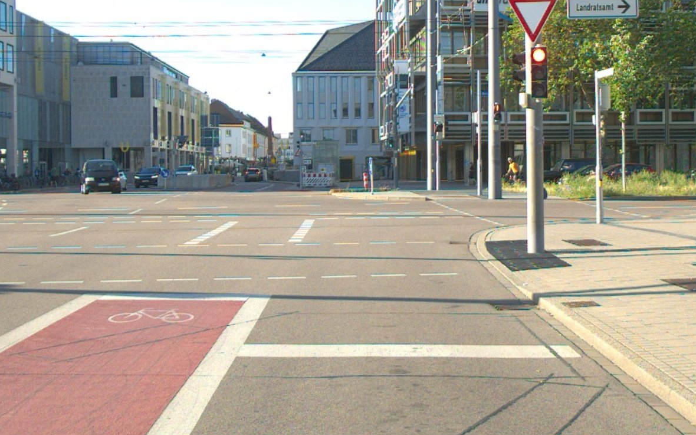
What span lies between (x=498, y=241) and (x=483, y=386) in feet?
38.2

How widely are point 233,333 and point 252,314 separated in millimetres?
1118

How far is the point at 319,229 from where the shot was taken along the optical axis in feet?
70.7

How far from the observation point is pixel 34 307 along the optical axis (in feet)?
33.1

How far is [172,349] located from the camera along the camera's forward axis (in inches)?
308

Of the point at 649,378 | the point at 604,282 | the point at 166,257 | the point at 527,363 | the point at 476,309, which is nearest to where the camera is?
the point at 649,378

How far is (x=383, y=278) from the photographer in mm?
12406

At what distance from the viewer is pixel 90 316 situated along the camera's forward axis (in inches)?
371

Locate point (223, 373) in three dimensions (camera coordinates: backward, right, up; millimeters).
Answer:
(-6973, -892, -1064)

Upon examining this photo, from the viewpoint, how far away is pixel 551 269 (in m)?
13.1

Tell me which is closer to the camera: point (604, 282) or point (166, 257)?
point (604, 282)

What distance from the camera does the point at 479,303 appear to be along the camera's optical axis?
10470 mm

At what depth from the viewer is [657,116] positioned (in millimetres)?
71815

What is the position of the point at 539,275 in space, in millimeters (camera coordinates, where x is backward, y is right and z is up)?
(-12653, 2563, -738)

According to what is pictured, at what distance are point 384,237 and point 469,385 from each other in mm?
12274

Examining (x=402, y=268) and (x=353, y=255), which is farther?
(x=353, y=255)

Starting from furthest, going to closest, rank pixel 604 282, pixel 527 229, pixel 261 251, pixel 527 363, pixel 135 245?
1. pixel 527 229
2. pixel 135 245
3. pixel 261 251
4. pixel 604 282
5. pixel 527 363

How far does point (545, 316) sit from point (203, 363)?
3.77 meters

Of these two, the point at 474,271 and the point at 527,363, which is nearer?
the point at 527,363

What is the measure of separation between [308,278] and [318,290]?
121cm

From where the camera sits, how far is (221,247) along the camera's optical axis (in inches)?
663

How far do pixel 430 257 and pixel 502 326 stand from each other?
626 cm

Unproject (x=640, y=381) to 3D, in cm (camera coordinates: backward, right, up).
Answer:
(-668, 206, -110)
